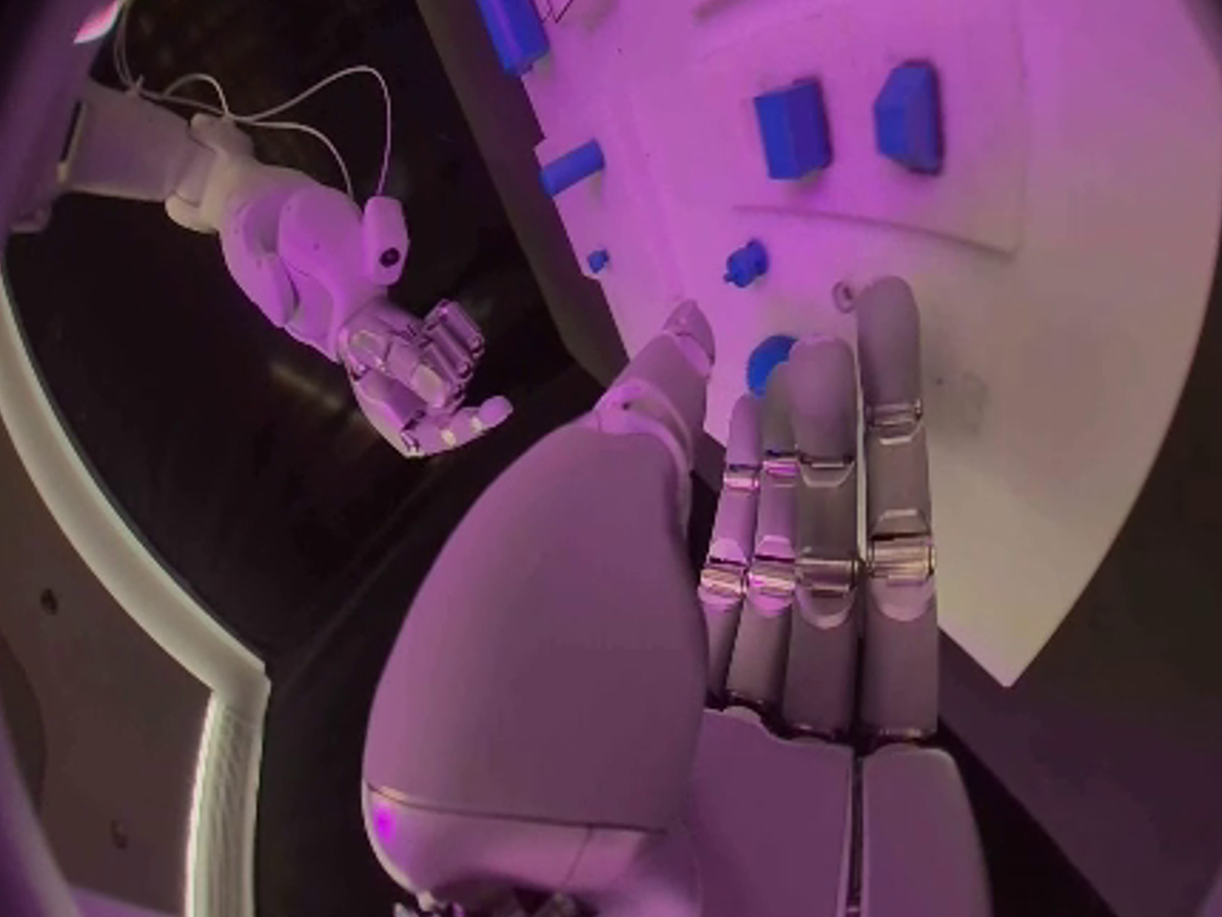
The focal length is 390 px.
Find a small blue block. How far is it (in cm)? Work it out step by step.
Location: (796, 135)
Endpoints: (786, 90), (803, 173)
Size in the image = sqrt((803 - 786)^2 + (173 - 90)^2) = 85 px
Actual size: about 2.0 cm
Depth = focal length * actual size / size in the image = 390 * 2.0 / 85 = 9.2 cm
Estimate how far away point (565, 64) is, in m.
0.187
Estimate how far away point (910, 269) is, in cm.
9.8
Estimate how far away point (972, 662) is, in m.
0.155
